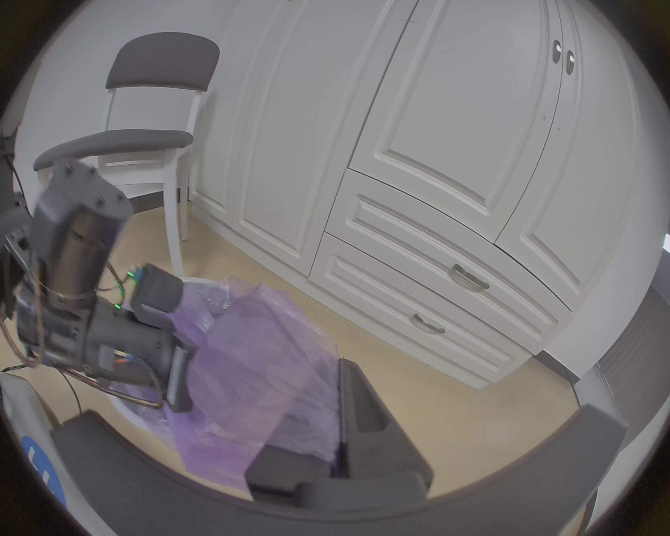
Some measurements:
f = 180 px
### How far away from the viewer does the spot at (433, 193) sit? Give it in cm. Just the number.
35.7

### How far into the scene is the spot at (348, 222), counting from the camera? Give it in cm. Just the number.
46.9

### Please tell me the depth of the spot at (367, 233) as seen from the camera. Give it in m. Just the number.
0.460

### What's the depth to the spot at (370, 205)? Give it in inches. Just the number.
16.8

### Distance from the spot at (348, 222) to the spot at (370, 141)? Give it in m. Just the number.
0.209

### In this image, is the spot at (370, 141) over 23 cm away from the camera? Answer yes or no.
Yes.

